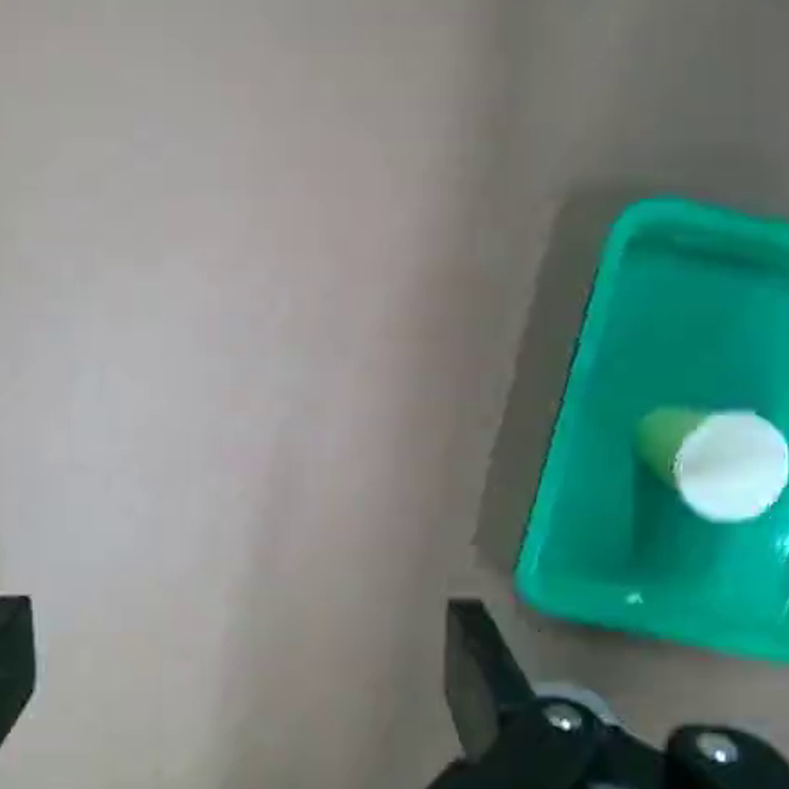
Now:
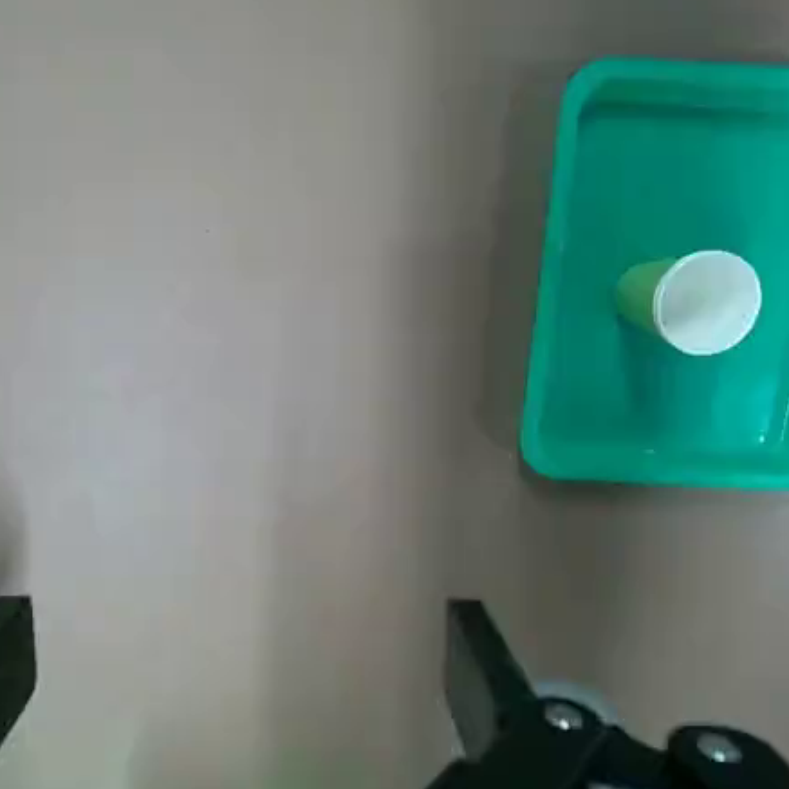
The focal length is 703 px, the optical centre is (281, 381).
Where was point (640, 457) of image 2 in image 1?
[637, 606]
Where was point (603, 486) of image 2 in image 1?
[595, 628]
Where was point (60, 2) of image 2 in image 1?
[114, 57]
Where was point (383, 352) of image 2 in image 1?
[388, 457]
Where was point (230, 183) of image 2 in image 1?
[257, 262]
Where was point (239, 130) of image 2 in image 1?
[275, 211]
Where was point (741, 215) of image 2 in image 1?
[774, 375]
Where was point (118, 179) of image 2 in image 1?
[144, 241]
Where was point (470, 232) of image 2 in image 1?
[495, 349]
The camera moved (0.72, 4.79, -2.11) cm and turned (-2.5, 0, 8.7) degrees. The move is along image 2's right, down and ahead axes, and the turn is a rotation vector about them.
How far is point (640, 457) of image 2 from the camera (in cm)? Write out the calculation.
Match in image 1: (637, 606)
Lens distortion: small
Without the rotation = (637, 606) rotated by (2.5, 0, -8.7) degrees = (660, 517)
Shift in y = 517 − 457 = 60 px
Pixels from centre = 517 − 381 = 136 px
Depth = (focal length × move down − pixels from centre × move ahead) / shift = (703 × 4.79 − 136 × (-2.11)) / 60 = (3367.37 − (-286.96)) / 60 = 3654.33 / 60 = 60.9 cm
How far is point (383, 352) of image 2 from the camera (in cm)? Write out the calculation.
Match in image 1: (388, 457)
Lens distortion: small
Without the rotation = (388, 457) rotated by (2.5, 0, -8.7) degrees = (396, 409)
Shift in y = 409 − 352 = 57 px
Pixels from centre = 409 − 381 = 28 px
Depth = (focal length × move down − pixels from centre × move ahead) / shift = (703 × 4.79 − 28 × (-2.11)) / 57 = (3367.37 − (-59.08)) / 57 = 3426.45 / 57 = 60.1 cm
